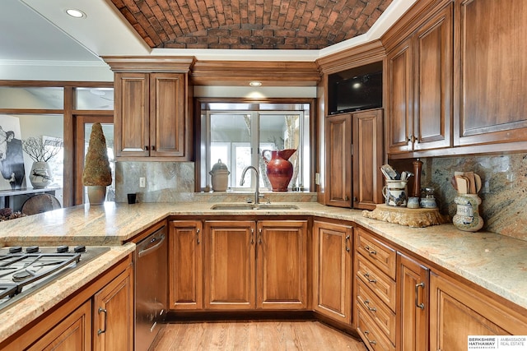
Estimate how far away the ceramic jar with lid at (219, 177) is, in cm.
312.7
